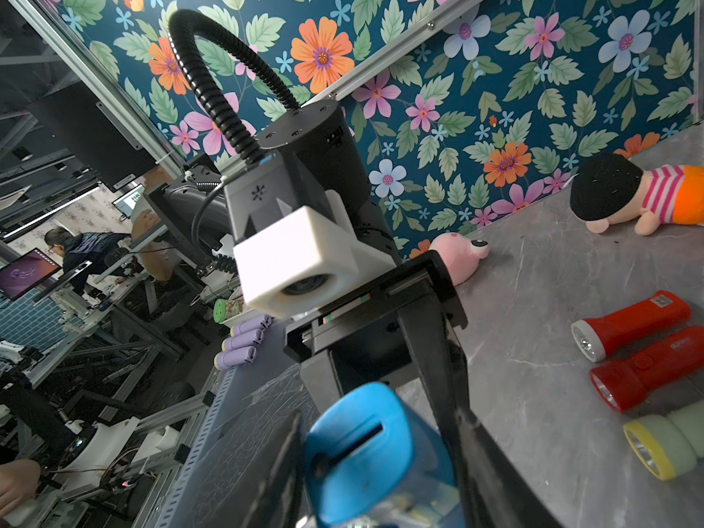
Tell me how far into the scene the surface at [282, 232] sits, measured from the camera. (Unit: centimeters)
approximately 9.3cm
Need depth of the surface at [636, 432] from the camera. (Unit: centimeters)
approximately 26.2cm
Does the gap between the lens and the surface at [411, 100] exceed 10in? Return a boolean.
true
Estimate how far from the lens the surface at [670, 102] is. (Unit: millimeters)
approximately 529mm
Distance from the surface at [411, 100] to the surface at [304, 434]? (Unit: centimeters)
approximately 60.8cm
